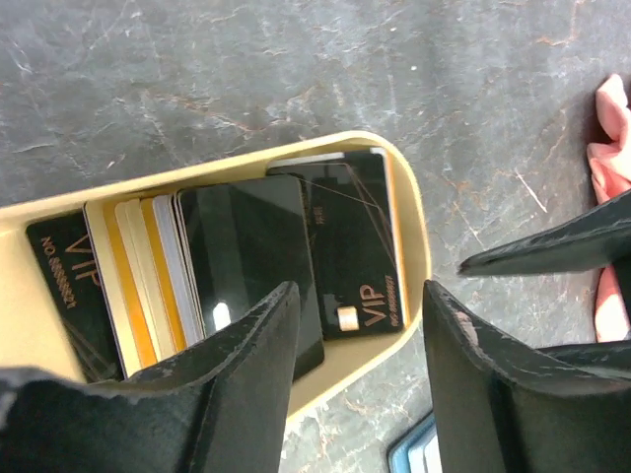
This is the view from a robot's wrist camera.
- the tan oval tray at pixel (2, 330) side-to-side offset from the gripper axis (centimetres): left: 11.4
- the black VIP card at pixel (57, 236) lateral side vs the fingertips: left
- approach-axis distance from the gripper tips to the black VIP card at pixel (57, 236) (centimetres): 0.9
